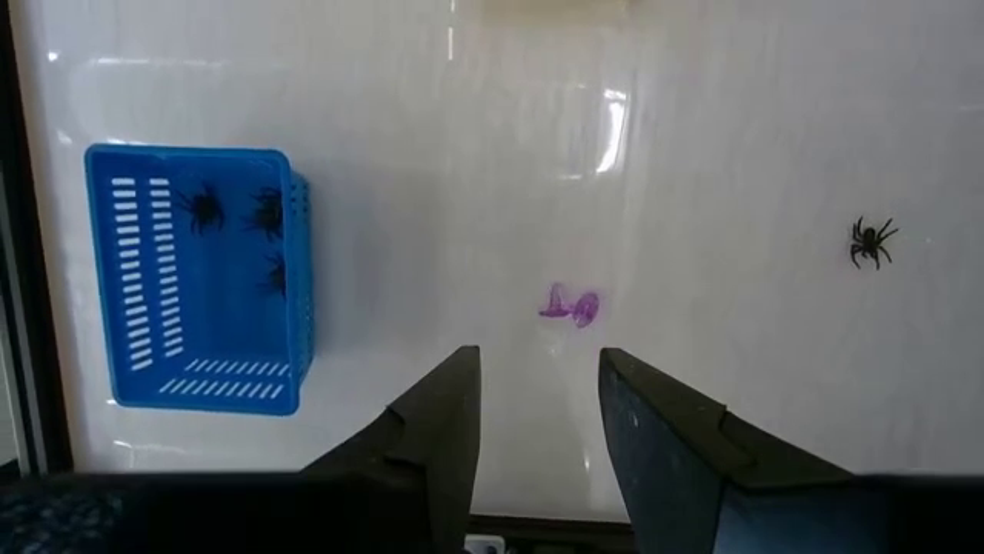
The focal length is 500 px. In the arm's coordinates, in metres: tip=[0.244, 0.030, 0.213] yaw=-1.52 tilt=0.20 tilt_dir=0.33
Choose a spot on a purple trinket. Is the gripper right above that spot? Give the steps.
Purple trinket: pixel (571, 307)
Where the gripper would land: (532, 260)
Offset right in the picture ≈ 0.025 m
Offset up in the picture ≈ -0.031 m
Picture right, in the arm's axes = (cos(yaw), sin(yaw)) = (cos(-1.52), sin(-1.52)) = (0.051, -0.999)
Picture up, in the arm's axes = (-sin(yaw), cos(yaw)) = (0.999, 0.051)
Move = offset right * picture right + offset up * picture up = 0.025 * (0.051, -0.999) + (-0.031) * (0.999, 0.051) = (-0.030, -0.027) m
Target = tip + move = (0.244, 0.030) + (-0.030, -0.027) = (0.214, 0.003) m
Length of the move = sqrt((-0.030)^2 + (-0.027)^2) = 0.040 m
Lined up (within 0.02 m)? 0.040 >= 0.02, so no
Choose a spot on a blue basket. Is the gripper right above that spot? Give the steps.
Blue basket: pixel (146, 277)
Where the gripper would land: (532, 260)
Offset right in the picture ≈ -0.239 m
Offset up in the picture ≈ -0.009 m
Picture right, in the arm's axes = (cos(yaw), sin(yaw)) = (cos(-1.52), sin(-1.52)) = (0.051, -0.999)
Picture up, in the arm's axes = (-sin(yaw), cos(yaw)) = (0.999, 0.051)
Move = offset right * picture right + offset up * picture up = -0.239 * (0.051, -0.999) + (-0.009) * (0.999, 0.051) = (-0.021, 0.238) m
Target = tip + move = (0.244, 0.030) + (-0.021, 0.238) = (0.223, 0.268) m
Length of the move = sqrt((-0.021)^2 + 0.238^2) = 0.239 m
Lined up (within 0.02 m)? 0.239 >= 0.02, so no
